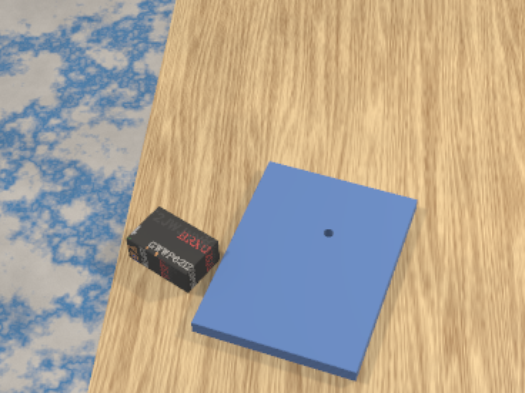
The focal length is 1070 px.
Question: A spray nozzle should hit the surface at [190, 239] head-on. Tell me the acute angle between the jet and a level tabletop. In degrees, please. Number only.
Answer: 90

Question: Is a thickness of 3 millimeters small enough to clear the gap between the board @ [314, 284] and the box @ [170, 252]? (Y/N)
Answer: Y.

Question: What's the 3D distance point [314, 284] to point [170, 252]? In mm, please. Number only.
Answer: 107

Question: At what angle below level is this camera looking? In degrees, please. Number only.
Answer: 50

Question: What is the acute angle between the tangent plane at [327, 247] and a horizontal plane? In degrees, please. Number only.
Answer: 0

